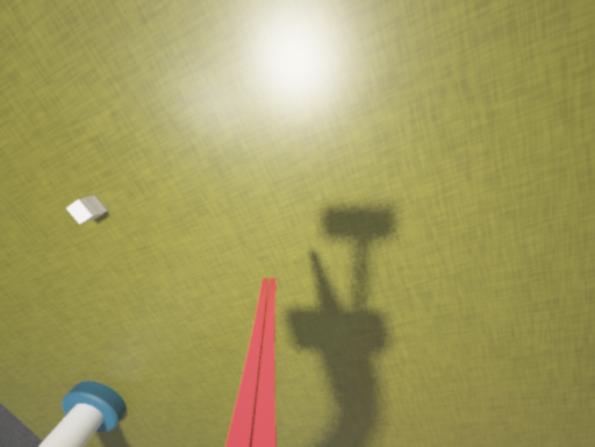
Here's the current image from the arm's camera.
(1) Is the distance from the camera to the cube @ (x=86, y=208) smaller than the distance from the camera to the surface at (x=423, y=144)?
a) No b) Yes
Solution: a
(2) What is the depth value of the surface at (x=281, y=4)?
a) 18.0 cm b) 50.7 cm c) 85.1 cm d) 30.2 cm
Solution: a
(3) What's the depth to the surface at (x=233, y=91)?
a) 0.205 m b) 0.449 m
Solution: a
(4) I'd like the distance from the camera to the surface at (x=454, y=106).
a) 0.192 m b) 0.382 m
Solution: a
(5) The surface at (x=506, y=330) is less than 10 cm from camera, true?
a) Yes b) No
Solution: b
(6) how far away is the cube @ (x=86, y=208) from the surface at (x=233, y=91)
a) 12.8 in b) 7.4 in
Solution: b
